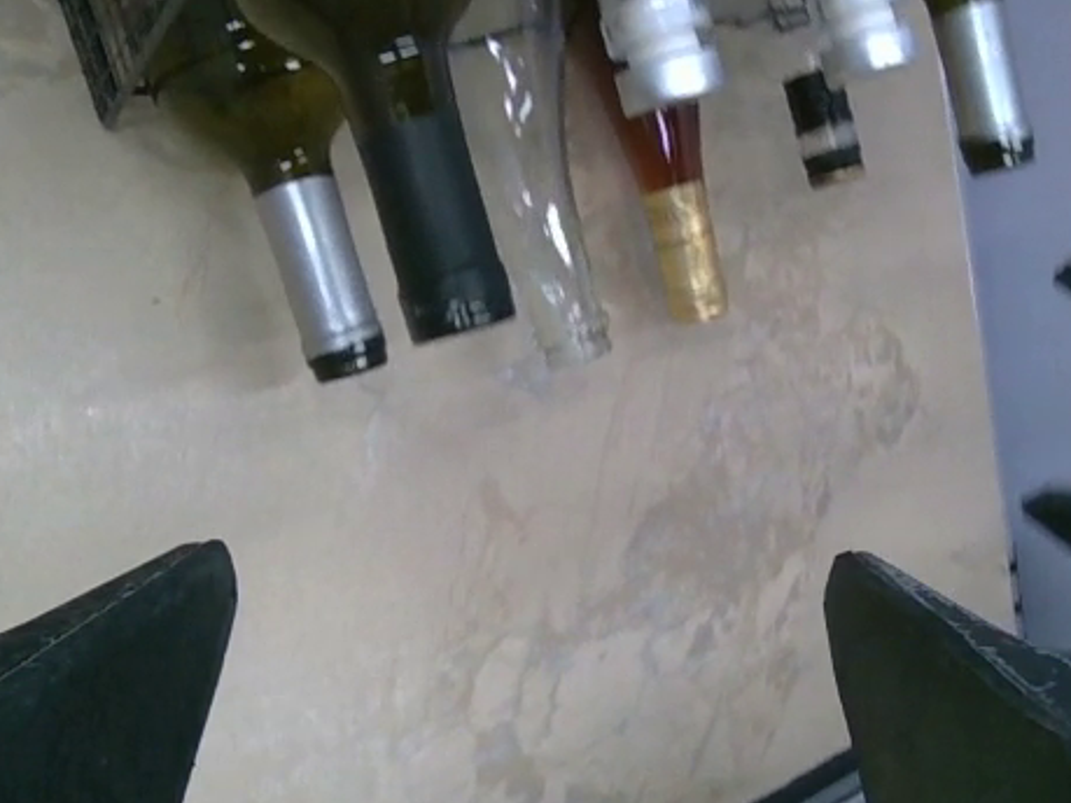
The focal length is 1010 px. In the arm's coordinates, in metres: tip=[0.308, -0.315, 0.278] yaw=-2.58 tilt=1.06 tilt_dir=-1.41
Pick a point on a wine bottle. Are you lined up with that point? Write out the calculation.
Wine bottle: pixel (253, 99)
Where the gripper would land if it went straight down: (133, 520)
Gap right in the picture ≈ 0.015 m
Gap up in the picture ≈ 0.139 m
Picture right, in the arm's axes = (cos(yaw), sin(yaw)) = (cos(-2.58), sin(-2.58)) = (-0.846, -0.533)
Picture up, in the arm's axes = (-sin(yaw), cos(yaw)) = (0.533, -0.846)
Move = gap right × picture right + gap up × picture up = 0.015 × (-0.846, -0.533) + 0.139 × (0.533, -0.846) = (0.061, -0.126) m
Goal = tip + move = (0.308, -0.315) + (0.061, -0.126) = (0.369, -0.441) m
Length of the move = √(0.061² + (-0.126)²) = 0.140 m
Lined up (within 0.02 m)? 0.140 ≥ 0.02, so no
